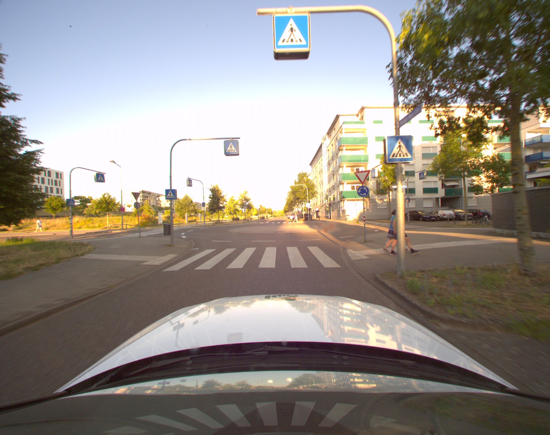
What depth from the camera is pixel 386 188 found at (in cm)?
2701

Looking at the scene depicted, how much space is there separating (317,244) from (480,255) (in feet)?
20.5

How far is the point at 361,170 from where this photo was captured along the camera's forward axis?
10.4 meters

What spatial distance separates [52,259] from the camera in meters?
7.33

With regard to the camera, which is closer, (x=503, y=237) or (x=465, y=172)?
(x=503, y=237)

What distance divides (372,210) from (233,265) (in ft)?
103

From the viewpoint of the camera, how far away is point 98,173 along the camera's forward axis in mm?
19796

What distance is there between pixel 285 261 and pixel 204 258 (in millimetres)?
3292

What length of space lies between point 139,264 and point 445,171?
22.3 meters

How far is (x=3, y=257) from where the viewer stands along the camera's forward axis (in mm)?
8099

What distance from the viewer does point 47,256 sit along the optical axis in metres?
8.02

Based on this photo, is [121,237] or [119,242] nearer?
[119,242]

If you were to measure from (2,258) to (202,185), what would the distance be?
20.6m

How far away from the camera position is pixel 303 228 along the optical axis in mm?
21765

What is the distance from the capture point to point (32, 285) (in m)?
4.85

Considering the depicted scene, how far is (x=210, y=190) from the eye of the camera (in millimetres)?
33716

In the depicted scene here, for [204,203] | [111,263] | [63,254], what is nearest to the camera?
[111,263]

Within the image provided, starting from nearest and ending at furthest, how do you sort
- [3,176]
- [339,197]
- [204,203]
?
[3,176]
[204,203]
[339,197]

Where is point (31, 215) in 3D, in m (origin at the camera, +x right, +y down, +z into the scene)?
(-10.29, -0.02, 8.57)

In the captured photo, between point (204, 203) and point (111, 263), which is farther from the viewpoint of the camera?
point (204, 203)

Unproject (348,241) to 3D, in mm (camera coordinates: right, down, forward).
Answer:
(4047, 1415, 11866)

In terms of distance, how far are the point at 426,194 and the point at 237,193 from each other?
111 ft

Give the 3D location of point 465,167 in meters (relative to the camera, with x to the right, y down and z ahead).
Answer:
(15.59, -4.06, 17.24)
